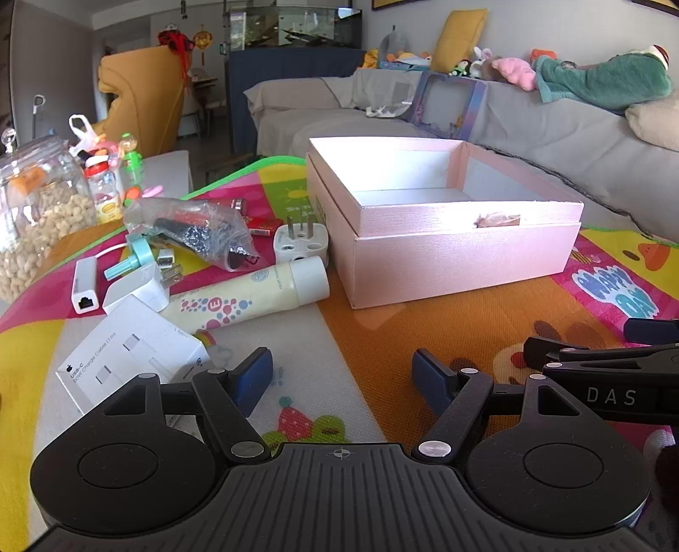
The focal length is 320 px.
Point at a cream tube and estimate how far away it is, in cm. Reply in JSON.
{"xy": [255, 293], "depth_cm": 17.5}
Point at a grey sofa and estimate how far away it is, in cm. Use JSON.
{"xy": [552, 140], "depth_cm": 76.4}
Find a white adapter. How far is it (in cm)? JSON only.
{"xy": [85, 287], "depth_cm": 18.0}
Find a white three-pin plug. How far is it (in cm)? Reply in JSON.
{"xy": [300, 244], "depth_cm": 22.0}
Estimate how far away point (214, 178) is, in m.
1.595
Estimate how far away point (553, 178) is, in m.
0.728
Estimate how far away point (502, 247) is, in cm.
19.7
